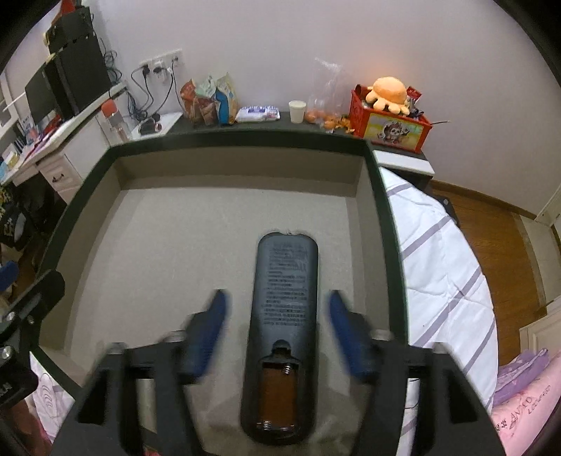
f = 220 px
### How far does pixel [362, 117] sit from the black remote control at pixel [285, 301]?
77.2 centimetres

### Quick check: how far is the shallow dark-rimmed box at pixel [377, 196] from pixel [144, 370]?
16.1 centimetres

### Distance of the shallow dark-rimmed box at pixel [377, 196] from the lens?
13.3 centimetres

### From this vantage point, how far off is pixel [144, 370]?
6.1 centimetres

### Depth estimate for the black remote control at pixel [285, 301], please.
12.8 centimetres

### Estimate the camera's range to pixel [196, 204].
18.8 centimetres

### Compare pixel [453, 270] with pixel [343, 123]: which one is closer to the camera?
pixel [453, 270]

